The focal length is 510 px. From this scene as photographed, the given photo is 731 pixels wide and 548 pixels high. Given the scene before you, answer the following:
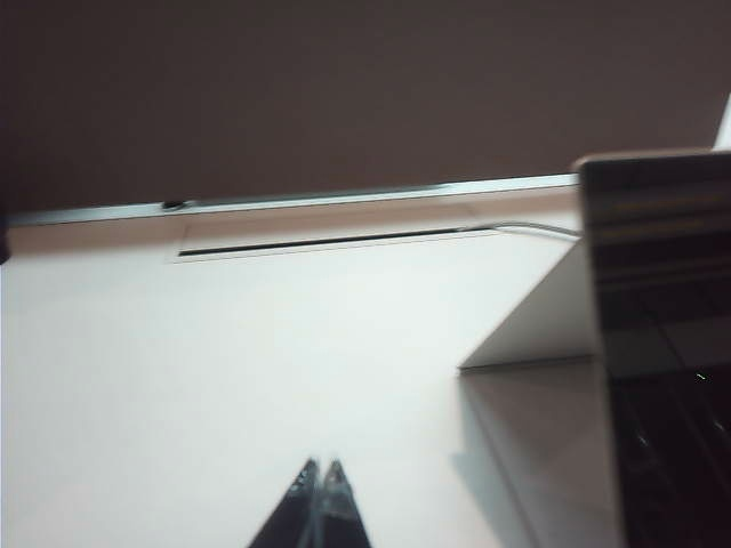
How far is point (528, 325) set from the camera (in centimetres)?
30.9

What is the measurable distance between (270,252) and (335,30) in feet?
0.880

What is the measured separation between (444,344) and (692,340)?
0.218 m

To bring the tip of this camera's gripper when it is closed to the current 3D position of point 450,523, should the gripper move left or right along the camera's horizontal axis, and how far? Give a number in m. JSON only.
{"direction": "right", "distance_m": 0.052}

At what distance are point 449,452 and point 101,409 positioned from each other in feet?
0.778

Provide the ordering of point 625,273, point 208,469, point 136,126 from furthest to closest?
point 136,126 → point 208,469 → point 625,273

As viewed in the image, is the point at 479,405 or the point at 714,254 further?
the point at 479,405

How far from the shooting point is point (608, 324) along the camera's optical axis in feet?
0.699

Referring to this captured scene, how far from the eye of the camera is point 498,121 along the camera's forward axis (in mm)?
701

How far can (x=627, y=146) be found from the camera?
0.761 m

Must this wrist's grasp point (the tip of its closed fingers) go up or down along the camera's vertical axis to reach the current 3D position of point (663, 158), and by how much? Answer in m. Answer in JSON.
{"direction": "up", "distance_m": 0.090}

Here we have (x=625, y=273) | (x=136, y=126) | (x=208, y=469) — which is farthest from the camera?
(x=136, y=126)

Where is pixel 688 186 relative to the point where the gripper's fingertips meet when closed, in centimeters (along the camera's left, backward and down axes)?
(-13.7, -9.5, -8.0)

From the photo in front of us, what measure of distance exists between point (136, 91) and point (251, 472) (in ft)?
1.580

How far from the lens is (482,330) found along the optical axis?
44.1cm

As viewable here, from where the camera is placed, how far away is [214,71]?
0.600m

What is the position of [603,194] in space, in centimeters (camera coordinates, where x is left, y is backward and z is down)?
(-9.1, -20.5, -3.2)

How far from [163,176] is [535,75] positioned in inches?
19.49

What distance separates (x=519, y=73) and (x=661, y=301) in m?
0.532

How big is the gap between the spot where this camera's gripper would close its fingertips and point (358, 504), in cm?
19.4

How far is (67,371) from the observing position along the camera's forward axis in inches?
15.43

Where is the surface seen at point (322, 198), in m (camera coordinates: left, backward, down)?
(0.071, -0.716, -0.109)

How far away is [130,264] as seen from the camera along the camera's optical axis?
55.5 cm

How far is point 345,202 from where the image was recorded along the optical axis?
717mm

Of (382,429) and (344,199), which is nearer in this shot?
(382,429)

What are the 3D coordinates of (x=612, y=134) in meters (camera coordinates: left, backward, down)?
(-0.343, -0.745, -0.204)

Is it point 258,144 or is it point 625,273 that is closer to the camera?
point 625,273
